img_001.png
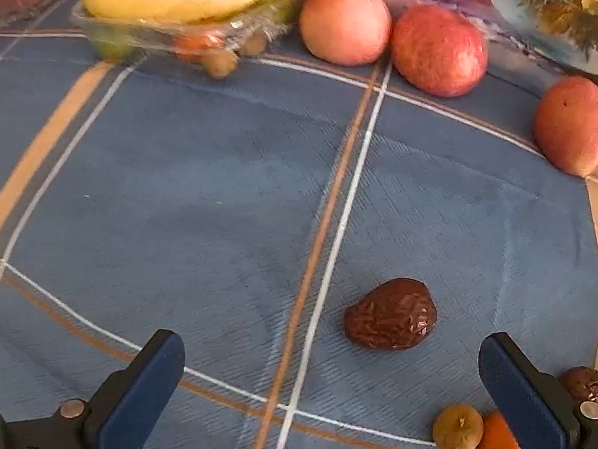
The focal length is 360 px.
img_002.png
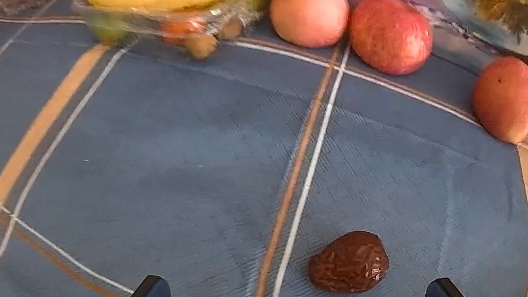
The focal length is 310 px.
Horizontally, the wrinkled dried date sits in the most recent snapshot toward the right.
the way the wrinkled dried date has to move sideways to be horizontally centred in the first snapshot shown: left.
